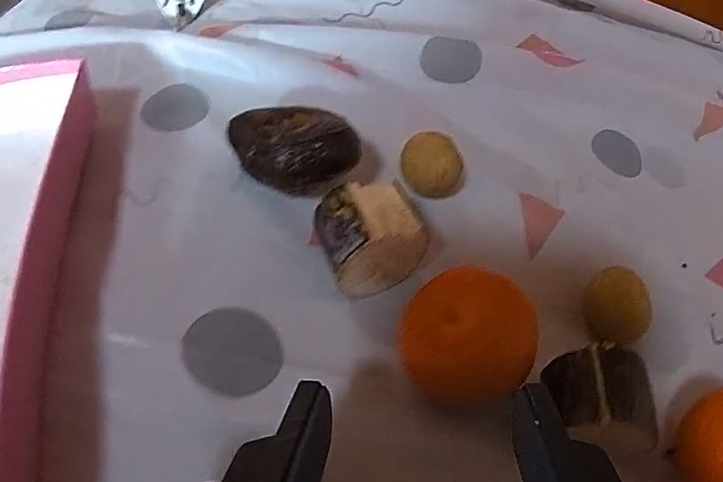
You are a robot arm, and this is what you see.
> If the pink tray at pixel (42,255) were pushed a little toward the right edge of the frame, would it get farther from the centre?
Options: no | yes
no
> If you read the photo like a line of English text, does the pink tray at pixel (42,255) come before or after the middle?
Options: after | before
before
